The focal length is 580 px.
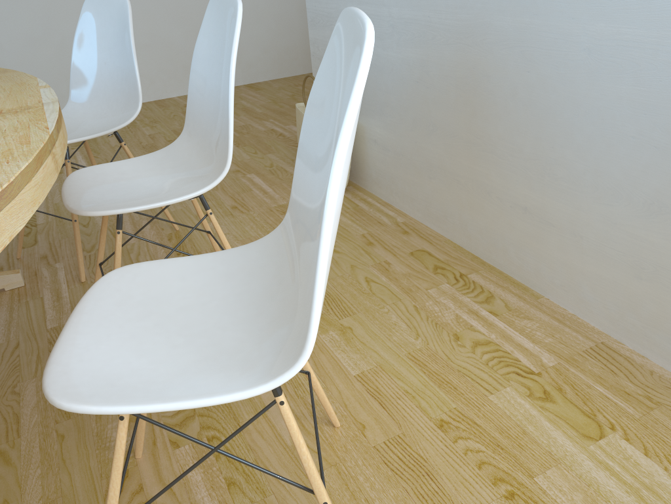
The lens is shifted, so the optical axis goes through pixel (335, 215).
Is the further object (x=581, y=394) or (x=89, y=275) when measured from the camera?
(x=89, y=275)

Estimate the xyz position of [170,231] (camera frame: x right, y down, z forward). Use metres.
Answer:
(-0.67, 0.06, 2.33)

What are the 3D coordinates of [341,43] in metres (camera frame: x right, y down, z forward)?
(0.01, -0.25, 0.84)

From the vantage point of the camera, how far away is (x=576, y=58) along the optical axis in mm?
1388

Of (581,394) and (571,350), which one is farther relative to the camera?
(571,350)

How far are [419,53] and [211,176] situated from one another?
892mm

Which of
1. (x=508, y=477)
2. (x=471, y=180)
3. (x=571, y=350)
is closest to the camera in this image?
(x=508, y=477)

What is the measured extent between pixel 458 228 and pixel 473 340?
552 millimetres

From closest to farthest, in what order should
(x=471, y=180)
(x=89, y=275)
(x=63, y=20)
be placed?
1. (x=471, y=180)
2. (x=89, y=275)
3. (x=63, y=20)

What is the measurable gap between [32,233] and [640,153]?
2.26 metres

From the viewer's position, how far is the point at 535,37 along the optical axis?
1484 millimetres

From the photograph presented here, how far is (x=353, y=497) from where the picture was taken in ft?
3.72

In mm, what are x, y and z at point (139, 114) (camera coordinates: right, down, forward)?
(-1428, -735, 4233)

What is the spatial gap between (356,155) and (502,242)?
0.94m

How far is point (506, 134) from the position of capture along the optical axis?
1673mm

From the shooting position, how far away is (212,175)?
57.7 inches

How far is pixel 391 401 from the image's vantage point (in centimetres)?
136

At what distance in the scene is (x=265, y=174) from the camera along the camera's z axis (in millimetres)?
2857

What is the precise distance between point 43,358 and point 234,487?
77 cm

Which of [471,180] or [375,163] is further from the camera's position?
[375,163]

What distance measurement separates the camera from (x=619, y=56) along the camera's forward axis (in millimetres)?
1286

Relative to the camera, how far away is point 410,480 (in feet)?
3.80

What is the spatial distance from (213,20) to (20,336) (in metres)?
1.09
